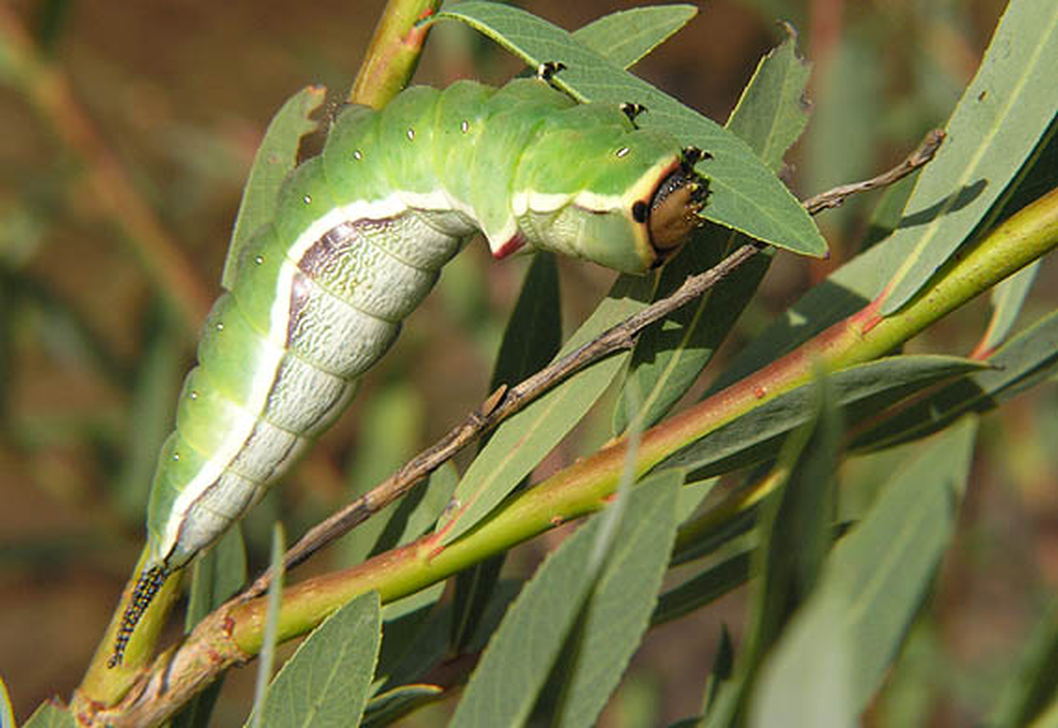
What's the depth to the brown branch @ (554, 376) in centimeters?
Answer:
11.1
